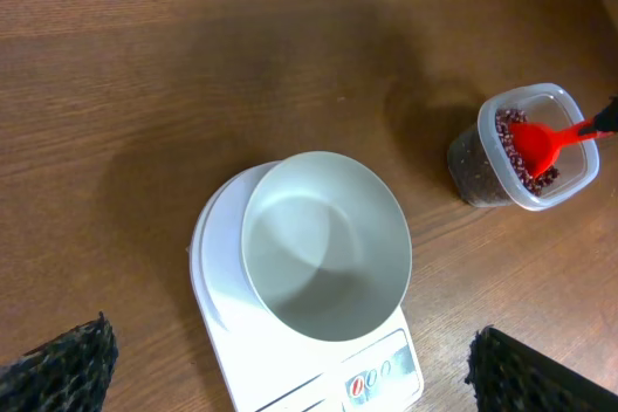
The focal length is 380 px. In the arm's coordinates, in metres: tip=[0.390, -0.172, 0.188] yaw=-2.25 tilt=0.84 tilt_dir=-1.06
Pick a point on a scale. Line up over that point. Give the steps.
Scale: at (297, 378)
Where the gripper would land: (193, 336)
Error right in the picture ≈ 0.073 m
Error up in the picture ≈ -0.028 m
Picture right, in the arm's axes = (cos(yaw), sin(yaw)) = (cos(-2.25), sin(-2.25)) = (-0.628, -0.778)
Picture up, in the arm's axes = (-sin(yaw), cos(yaw)) = (0.778, -0.628)
Move = error right · picture right + error up · picture up = 0.073 · (-0.628, -0.778) + (-0.028) · (0.778, -0.628) = (-0.068, -0.039) m
Goal = tip + move = (0.390, -0.172) + (-0.068, -0.039) = (0.322, -0.211) m
Distance to move = √((-0.068)² + (-0.039)²) = 0.078 m
Lined up before the move (within 0.02 m)? 0.078 ≥ 0.02, so no
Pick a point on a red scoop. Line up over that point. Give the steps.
Red scoop: at (540, 142)
Where the gripper would land: (193, 336)
Error right in the picture ≈ 0.322 m
Error up in the picture ≈ 0.190 m
Picture right, in the arm's axes = (cos(yaw), sin(yaw)) = (cos(-2.25), sin(-2.25)) = (-0.628, -0.778)
Picture up, in the arm's axes = (-sin(yaw), cos(yaw)) = (0.778, -0.628)
Move = error right · picture right + error up · picture up = 0.322 · (-0.628, -0.778) + 0.190 · (0.778, -0.628) = (-0.054, -0.370) m
Goal = tip + move = (0.390, -0.172) + (-0.054, -0.370) = (0.336, -0.542) m
Distance to move = √((-0.054)² + (-0.370)²) = 0.374 m
Lined up before the move (within 0.02 m)? 0.374 ≥ 0.02, so no
